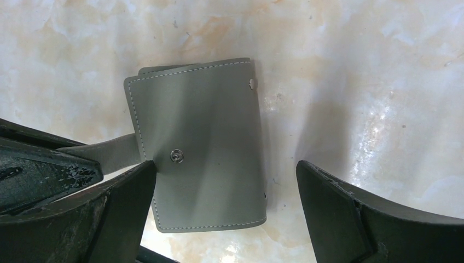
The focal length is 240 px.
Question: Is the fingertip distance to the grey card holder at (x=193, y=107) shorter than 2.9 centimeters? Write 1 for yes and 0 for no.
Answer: 0

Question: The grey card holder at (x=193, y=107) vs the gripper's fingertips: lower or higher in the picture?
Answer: higher

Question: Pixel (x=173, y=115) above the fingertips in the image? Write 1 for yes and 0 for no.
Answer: 1

